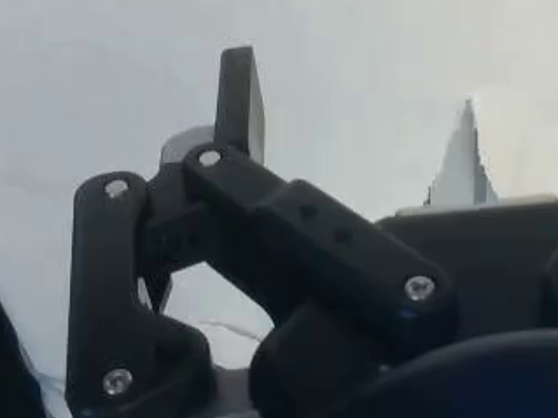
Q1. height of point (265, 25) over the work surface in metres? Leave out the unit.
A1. 0.00

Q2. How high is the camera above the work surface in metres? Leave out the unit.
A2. 0.53

